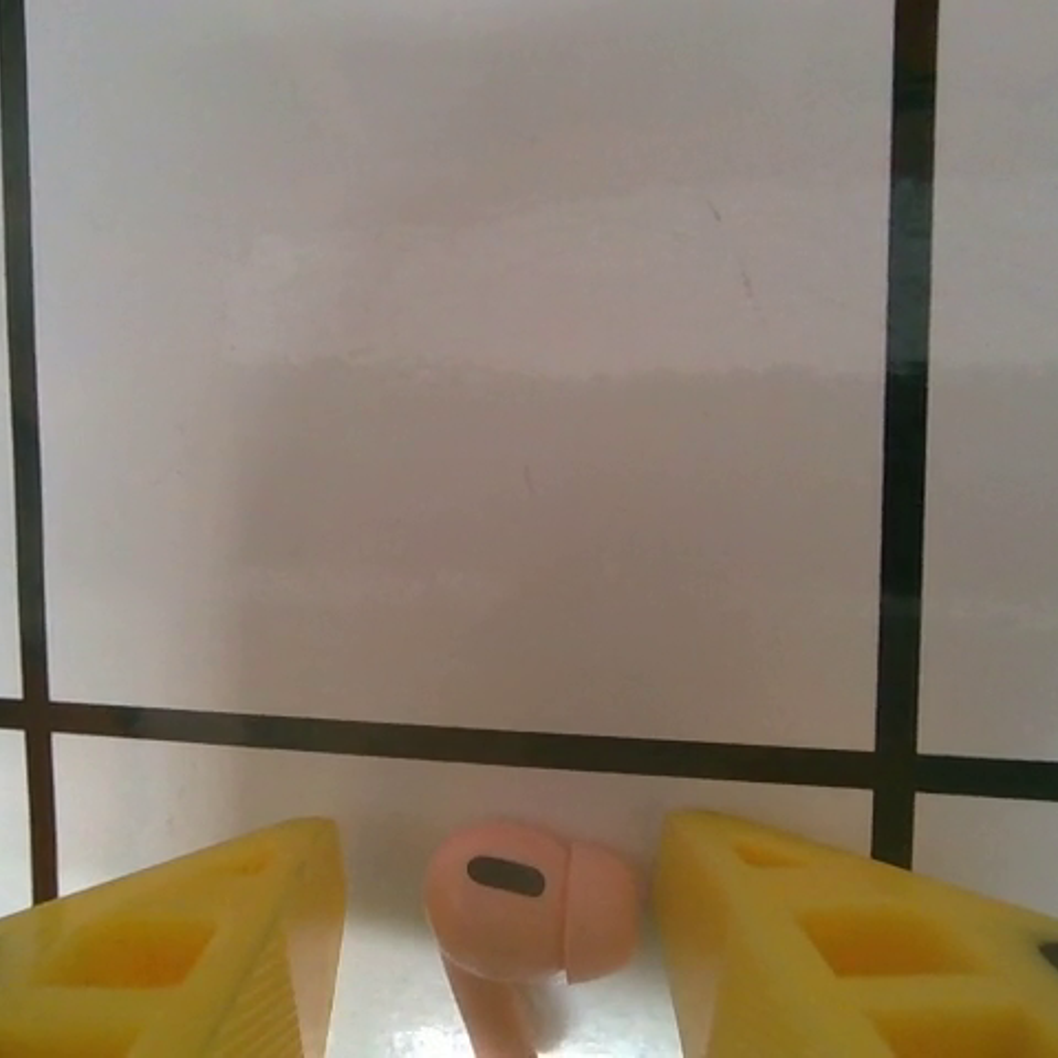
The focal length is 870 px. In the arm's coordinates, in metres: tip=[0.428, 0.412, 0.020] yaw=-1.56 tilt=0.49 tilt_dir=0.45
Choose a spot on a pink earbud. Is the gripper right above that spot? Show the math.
Pink earbud: pixel (525, 904)
Spot straight below the gripper: (505, 856)
Error right in the image: about 0.003 m
Error up in the image: about -0.005 m
Image right, in the arm's axes = (cos(yaw), sin(yaw)) = (cos(-1.56), sin(-1.56)) = (0.011, -1.000)
Image up, in the arm's axes = (-sin(yaw), cos(yaw)) = (1.000, 0.011)
Move = error right * image right + error up * image up = 0.003 * (0.011, -1.000) + (-0.005) * (1.000, 0.011) = (-0.005, -0.003) m
New position = tip + move = (0.428, 0.412) + (-0.005, -0.003) = (0.423, 0.409) m
Length of the move = sqrt((-0.005)^2 + (-0.003)^2) = 0.006 m
Lined up (within 0.02 m)? 0.006 < 0.02, so yes
